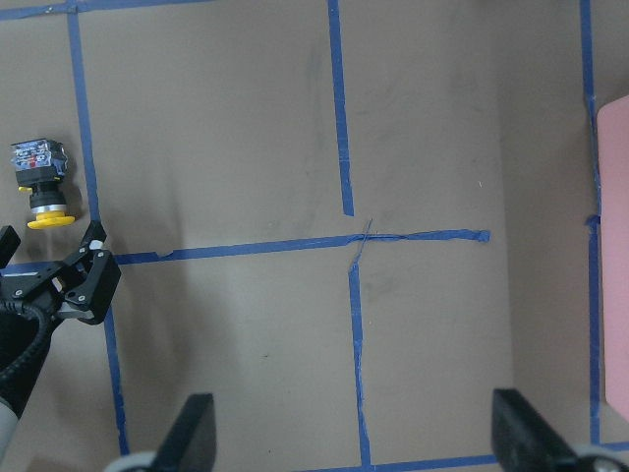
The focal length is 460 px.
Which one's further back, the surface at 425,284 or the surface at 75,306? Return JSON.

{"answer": "surface at 425,284"}

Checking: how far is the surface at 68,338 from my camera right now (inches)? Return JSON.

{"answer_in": 17.7}

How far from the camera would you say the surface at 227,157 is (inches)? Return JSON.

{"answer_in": 17.0}

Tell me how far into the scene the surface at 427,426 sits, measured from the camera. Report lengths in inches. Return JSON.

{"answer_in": 18.2}

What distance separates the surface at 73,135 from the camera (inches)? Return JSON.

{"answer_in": 17.0}

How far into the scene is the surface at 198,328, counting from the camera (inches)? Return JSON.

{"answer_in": 17.7}

